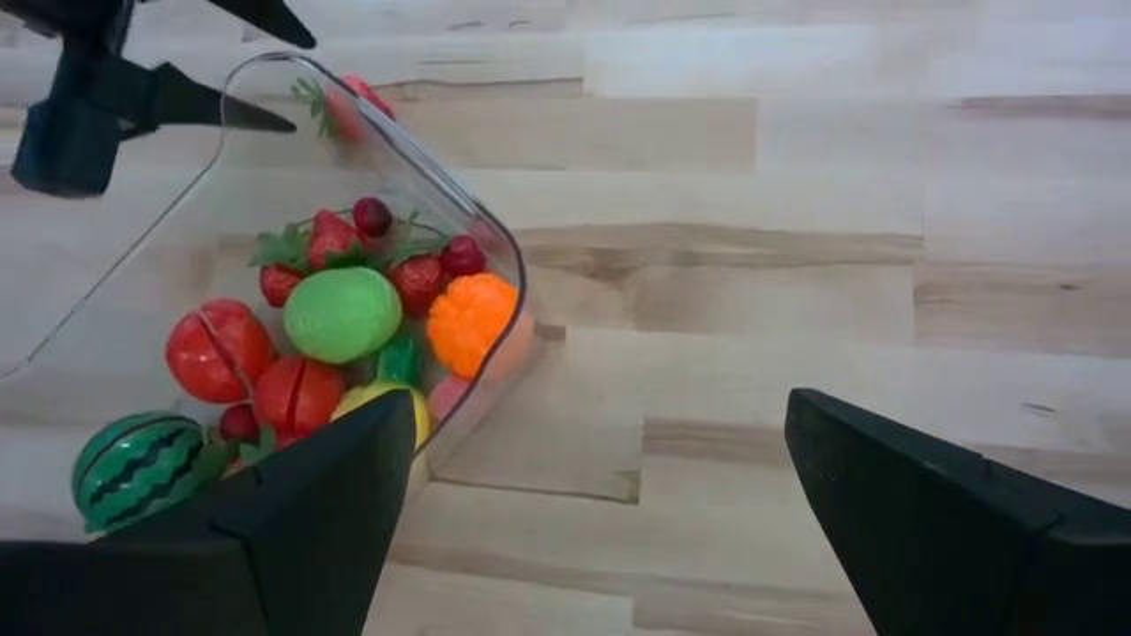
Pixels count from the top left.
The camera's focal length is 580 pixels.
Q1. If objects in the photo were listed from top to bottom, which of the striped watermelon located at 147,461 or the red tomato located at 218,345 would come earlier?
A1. the red tomato

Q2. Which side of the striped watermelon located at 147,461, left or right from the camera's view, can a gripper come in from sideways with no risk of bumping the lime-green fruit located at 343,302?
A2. left

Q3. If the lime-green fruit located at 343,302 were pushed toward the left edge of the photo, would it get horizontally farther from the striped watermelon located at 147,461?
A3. no

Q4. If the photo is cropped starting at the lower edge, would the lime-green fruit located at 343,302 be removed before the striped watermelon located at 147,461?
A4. no

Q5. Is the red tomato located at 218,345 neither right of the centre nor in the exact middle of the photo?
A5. yes

